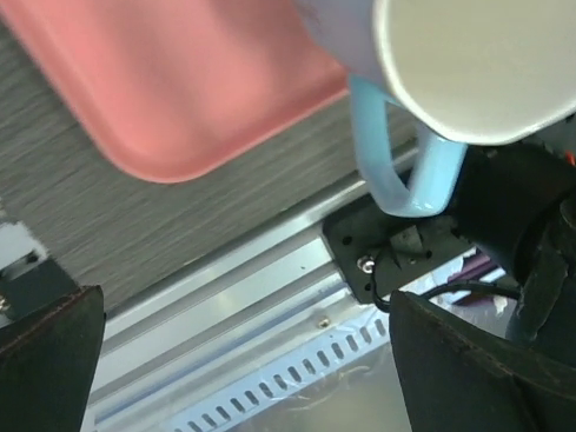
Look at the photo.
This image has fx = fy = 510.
<question>Which one is deeper in the image, point 469,125 or point 243,405?</question>
<answer>point 243,405</answer>
<question>depth check: point 530,294 vs point 45,414, which is farther</question>
<answer>point 530,294</answer>
<question>Which is further off, point 234,48 or point 279,336?</question>
<answer>point 279,336</answer>
<question>How long would a straight line from point 469,125 to point 45,414 be? Give it in centimeters. Roughly is fine. Number only.</question>
<answer>13</answer>
